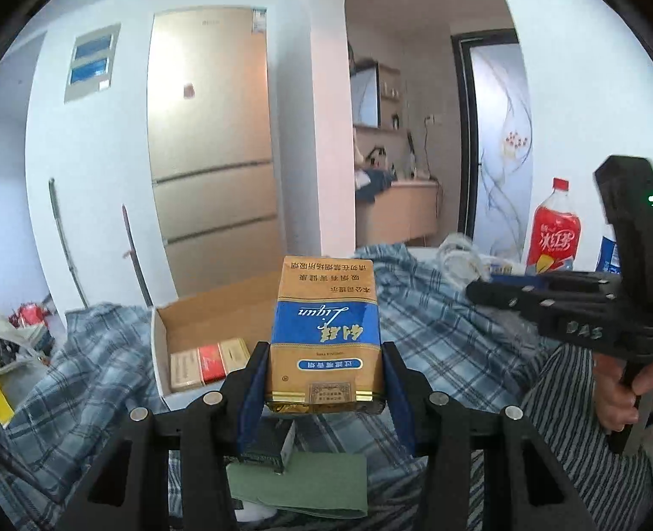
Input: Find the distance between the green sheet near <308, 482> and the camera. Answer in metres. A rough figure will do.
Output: Approximately 0.12 metres.
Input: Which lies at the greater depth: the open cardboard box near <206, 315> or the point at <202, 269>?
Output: The more distant is the point at <202, 269>.
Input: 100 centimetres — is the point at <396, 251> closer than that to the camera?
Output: yes
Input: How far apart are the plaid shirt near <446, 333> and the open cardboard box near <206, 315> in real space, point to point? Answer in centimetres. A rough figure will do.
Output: My estimate is 34 centimetres.
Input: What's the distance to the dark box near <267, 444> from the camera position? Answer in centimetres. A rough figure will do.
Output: 14 centimetres from the camera.
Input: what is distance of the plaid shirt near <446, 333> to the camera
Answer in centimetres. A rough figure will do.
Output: 31 centimetres, roughly.
